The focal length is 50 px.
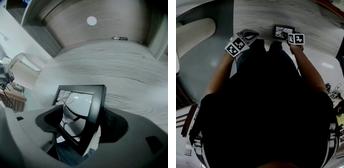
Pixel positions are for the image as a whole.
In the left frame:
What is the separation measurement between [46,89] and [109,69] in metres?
0.278

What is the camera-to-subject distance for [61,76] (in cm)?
20.2

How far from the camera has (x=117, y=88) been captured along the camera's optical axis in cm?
11.6

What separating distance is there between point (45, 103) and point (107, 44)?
0.401 m

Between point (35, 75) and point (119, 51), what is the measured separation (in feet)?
3.635

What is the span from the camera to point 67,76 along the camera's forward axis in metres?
0.189

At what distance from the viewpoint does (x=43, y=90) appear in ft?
0.703

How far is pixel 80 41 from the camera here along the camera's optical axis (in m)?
0.280

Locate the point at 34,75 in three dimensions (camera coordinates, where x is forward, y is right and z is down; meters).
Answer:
(0.625, -0.863, -0.143)

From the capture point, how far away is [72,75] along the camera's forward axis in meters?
0.182

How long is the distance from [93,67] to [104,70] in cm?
4.0

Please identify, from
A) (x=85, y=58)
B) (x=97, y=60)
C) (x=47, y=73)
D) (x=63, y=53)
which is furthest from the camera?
(x=63, y=53)

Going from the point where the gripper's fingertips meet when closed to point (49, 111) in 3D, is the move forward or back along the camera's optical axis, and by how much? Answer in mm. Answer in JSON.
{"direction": "back", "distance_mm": 50}

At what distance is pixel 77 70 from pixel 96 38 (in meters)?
0.253

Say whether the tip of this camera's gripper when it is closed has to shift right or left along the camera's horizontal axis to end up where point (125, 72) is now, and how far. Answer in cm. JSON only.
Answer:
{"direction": "right", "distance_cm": 13.8}

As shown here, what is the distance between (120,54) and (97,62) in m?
0.098

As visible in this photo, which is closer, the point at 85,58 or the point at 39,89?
the point at 85,58

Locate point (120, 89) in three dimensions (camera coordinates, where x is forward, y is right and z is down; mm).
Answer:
(112, 93, 15)

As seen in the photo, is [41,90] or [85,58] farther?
[41,90]

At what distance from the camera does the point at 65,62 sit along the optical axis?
0.773ft

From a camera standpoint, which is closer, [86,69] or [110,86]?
[110,86]

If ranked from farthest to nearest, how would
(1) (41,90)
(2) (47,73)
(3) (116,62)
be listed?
(2) (47,73)
(1) (41,90)
(3) (116,62)

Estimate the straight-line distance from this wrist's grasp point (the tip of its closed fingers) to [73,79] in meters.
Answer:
0.095

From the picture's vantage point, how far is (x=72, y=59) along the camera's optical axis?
0.225 meters

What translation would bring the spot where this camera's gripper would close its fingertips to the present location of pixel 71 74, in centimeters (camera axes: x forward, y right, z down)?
(7.9, -3.1, -8.8)

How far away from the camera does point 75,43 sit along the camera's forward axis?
0.301m

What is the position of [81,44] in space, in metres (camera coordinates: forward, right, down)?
(0.268, -0.012, -0.260)
